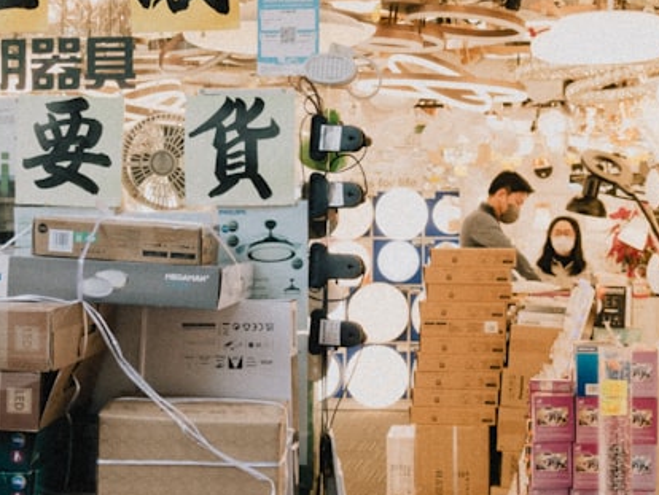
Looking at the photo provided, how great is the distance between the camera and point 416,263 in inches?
481

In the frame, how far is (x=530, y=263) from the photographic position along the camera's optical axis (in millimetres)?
8584

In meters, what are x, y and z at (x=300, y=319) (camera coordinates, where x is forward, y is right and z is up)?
(3.57, -0.08, -0.19)

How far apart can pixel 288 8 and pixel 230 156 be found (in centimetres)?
43

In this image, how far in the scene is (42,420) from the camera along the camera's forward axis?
2.86m

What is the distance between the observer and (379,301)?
12.0 metres

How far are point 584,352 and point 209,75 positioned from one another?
7.96ft

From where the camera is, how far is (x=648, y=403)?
17.4 ft

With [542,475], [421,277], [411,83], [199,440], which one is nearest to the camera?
[199,440]

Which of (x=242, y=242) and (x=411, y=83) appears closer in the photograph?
(x=242, y=242)

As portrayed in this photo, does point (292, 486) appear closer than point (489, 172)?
Yes

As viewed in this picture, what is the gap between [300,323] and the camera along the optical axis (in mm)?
3570

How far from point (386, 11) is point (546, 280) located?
2.68m

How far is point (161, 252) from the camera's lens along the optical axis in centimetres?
301

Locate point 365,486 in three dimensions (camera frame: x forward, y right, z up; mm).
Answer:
(8807, 236, -1592)

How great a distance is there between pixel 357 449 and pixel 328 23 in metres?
6.90

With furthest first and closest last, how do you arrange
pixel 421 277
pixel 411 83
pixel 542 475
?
pixel 421 277 > pixel 411 83 > pixel 542 475

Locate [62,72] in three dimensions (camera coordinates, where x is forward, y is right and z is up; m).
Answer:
(3.65, -0.74, 0.49)

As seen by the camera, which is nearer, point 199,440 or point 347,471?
point 199,440

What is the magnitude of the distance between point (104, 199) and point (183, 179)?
231mm

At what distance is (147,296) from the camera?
9.77 feet

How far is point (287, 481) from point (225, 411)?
0.95 feet

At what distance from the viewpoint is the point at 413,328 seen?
1219 cm
